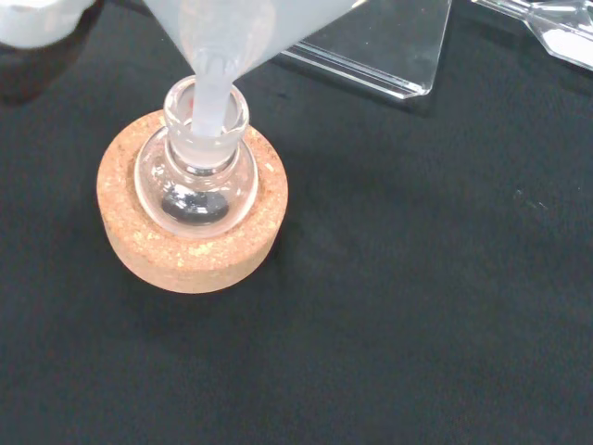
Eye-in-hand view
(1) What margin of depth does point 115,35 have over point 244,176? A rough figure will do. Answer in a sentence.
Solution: Taking point 244,176 as the reference, point 115,35 is farther away by 62 millimeters.
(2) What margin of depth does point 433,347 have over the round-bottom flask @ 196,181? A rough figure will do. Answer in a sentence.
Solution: Taking the round-bottom flask @ 196,181 as the reference, point 433,347 is farther away by 41 millimeters.
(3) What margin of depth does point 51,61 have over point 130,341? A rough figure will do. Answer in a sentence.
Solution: Taking point 130,341 as the reference, point 51,61 is farther away by 46 millimeters.
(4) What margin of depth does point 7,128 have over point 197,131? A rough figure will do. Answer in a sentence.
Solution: Taking point 197,131 as the reference, point 7,128 is farther away by 70 millimeters.
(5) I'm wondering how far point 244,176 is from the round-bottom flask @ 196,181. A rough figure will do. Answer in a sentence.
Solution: The round-bottom flask @ 196,181 and point 244,176 sit about 21 millimeters from each other.
